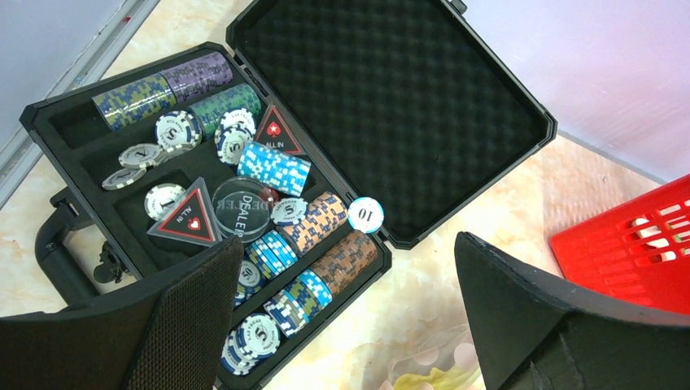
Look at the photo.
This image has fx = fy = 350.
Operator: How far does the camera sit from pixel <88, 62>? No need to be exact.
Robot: ~0.43 meters
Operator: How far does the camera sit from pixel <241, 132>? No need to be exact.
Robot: ~0.36 meters
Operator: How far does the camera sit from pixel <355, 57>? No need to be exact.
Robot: ~0.40 meters
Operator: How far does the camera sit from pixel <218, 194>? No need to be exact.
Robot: ~0.33 meters
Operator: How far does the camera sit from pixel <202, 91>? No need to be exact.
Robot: ~0.38 meters
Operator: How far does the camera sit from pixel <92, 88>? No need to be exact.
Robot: ~0.34 meters
